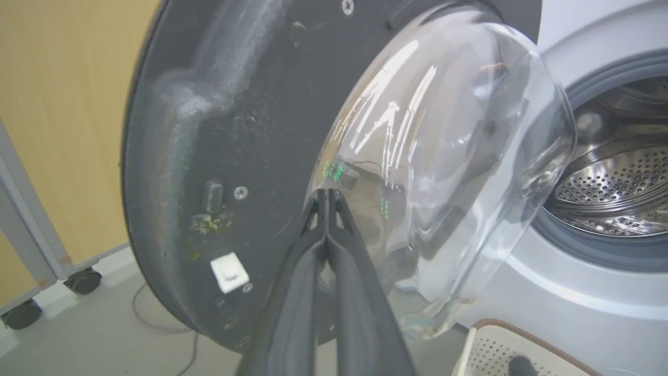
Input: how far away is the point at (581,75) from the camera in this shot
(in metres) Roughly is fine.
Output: 0.35 metres
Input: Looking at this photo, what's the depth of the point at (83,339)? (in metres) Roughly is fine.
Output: 0.53 metres
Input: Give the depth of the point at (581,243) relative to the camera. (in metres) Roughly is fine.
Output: 0.42 metres
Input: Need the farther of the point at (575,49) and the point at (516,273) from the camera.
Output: the point at (516,273)
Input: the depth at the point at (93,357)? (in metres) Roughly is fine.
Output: 0.50 metres
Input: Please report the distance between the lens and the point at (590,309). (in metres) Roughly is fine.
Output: 0.43 metres
